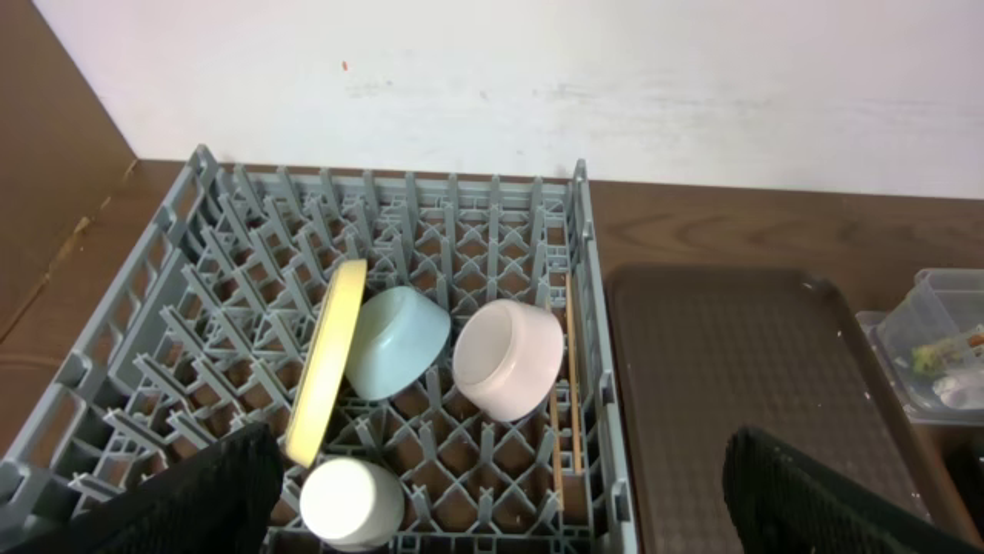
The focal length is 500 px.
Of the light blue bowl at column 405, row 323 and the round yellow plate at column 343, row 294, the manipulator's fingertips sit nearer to the round yellow plate.
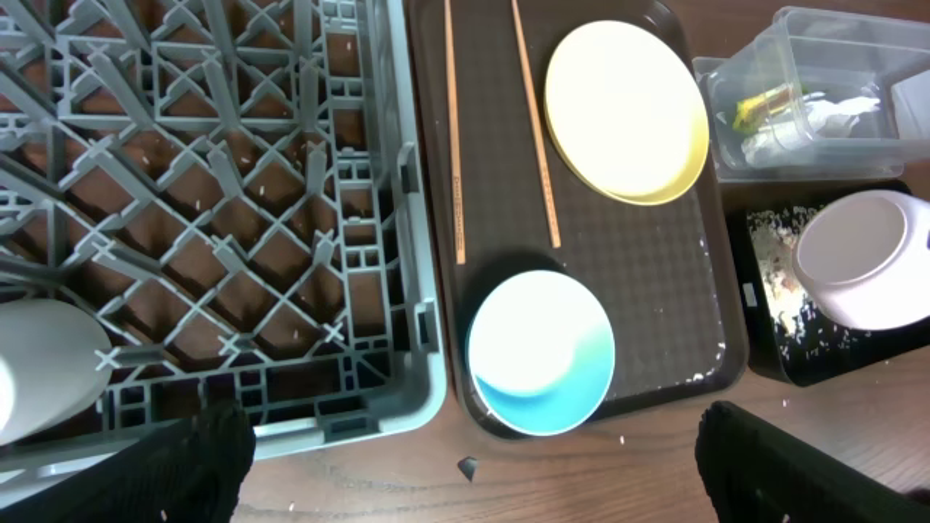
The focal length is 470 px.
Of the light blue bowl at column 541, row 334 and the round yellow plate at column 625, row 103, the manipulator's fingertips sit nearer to the light blue bowl.
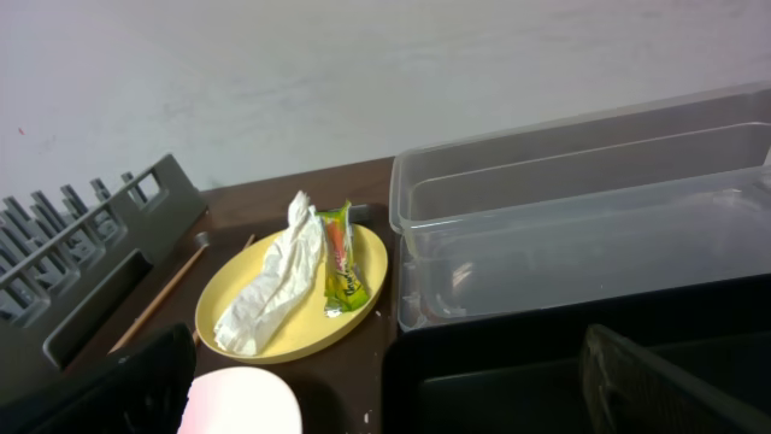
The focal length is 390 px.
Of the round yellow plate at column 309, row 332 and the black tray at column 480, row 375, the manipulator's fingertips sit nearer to the black tray.
